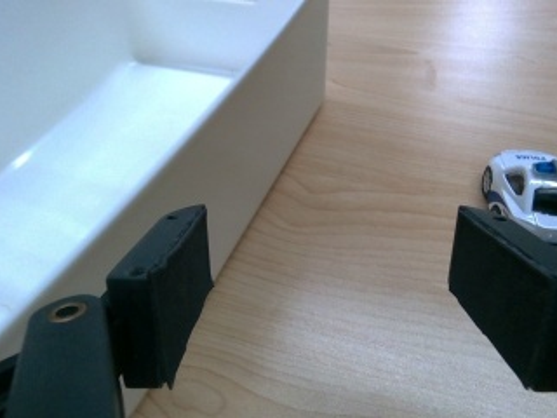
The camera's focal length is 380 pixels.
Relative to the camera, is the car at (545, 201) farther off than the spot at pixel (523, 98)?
no
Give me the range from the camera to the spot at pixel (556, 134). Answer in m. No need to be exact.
around 0.22 m
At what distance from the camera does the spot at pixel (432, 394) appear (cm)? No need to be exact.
around 15 cm
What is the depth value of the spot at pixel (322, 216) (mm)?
around 209 mm
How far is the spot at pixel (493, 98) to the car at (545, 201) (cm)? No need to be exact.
around 12 cm
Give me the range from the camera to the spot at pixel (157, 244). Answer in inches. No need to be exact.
around 3 in
